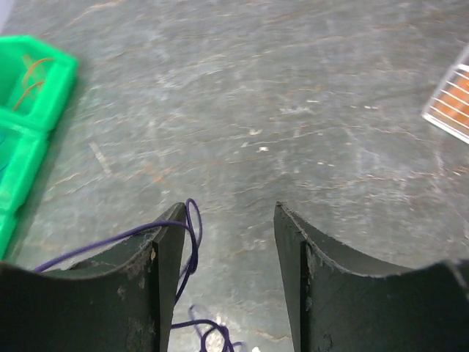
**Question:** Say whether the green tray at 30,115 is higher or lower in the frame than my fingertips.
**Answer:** Higher.

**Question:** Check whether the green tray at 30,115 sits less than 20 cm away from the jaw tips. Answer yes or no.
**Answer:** No.

